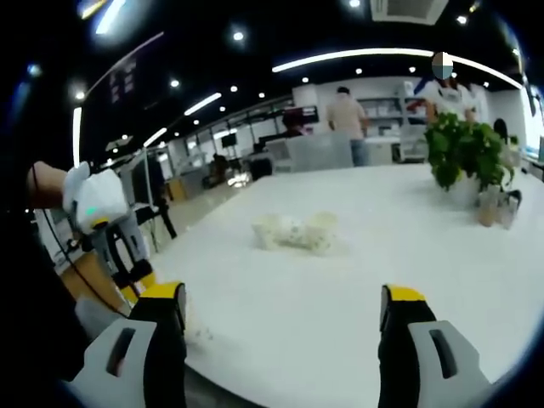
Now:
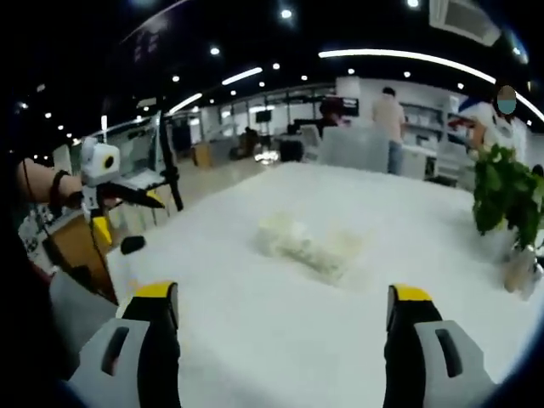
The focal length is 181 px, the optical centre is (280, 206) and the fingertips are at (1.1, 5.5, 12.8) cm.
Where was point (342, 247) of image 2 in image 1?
[323, 222]
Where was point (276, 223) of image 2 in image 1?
[267, 221]
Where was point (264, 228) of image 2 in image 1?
[258, 225]
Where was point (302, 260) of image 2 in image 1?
[294, 245]
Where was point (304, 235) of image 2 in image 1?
[293, 222]
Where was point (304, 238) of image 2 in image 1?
[293, 225]
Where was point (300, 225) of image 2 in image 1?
[288, 217]
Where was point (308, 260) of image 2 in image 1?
[299, 243]
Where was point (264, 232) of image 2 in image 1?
[258, 229]
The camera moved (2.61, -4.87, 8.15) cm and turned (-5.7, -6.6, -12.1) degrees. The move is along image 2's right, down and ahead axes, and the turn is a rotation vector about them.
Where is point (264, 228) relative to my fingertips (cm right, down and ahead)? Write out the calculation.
Match in image 1: (258, 225)
Lens distortion: small
Corrected for the turn = (258, 225) rotated by (5.7, 6.6, 12.1) degrees = (277, 204)
Disparity in y = 204 - 228 = -24 px
Pixels from centre = 204 - 206 = -2 px
Depth = (focal length · move down - pixels from centre · move ahead) / disparity = (181 · (-4.87) - (-2) · 8.15) / (-24) = (-881.47 - (-16.3)) / (-24) = -865.17 / (-24) = 36.0 cm
Right of the camera = (x - centre x) · depth / focal length = (264 - 280) · 36.0 / 181 = -3.2 cm
Down from the camera = (y - centre y) · depth / focal length = (228 - 206) · 36.0 / 181 = 4.4 cm
From the fingertips = (right, down, depth) - fingertips = (-3.2, 4.4, 36.0) - (1.1, 5.5, 12.8) = (-4.3, -1.1, 23.2) cm
Between the fingers? no
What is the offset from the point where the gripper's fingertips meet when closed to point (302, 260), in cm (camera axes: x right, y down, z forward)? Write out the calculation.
Match in image 1: (294, 245)
Lens distortion: small
Corrected for the turn = (294, 245) rotated by (5.7, 6.6, 12.1) degrees = (308, 231)
Disparity in y = 231 - 260 = -29 px
Pixels from centre = 231 - 206 = 25 px
Depth = (focal length · move down - pixels from centre · move ahead) / disparity = (181 · (-4.87) - 25 · 8.15) / (-29) = (-881.47 - 203.75) / (-29) = -1085.22 / (-29) = 37.4 cm
Right of the camera ≈ 4.6 cm
Down from the camera ≈ 11.5 cm
From the fingertips = (right, down, depth) - fingertips = (4.6, 11.5, 37.4) - (1.1, 5.5, 12.8) = (3.5, 6.0, 24.6) cm
Between the fingers? no
